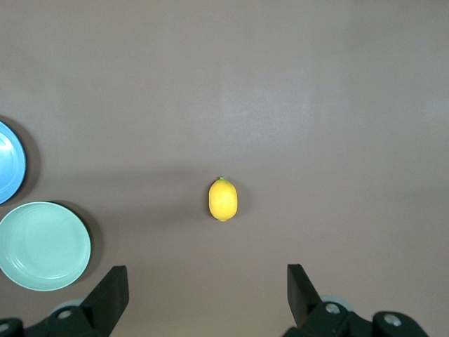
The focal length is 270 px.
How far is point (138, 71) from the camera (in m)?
0.56
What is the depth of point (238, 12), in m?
0.56
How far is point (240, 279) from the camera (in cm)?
62.9
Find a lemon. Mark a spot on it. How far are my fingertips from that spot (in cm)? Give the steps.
Where the fingertips would meet: pixel (208, 268), depth: about 16.4 cm
Lemon: pixel (222, 192), depth: about 54.6 cm
Forward = object depth - fingertip depth = 54.6 - 16.4 = 38.2 cm
Right of the fingertips: about 0.2 cm
Down from the fingertips: about -1.3 cm
Distance = sqrt(forward^2 + right^2 + down^2) = sqrt(38.2^2 + 0.2^2 + (-1.3)^2) = 38.2 cm
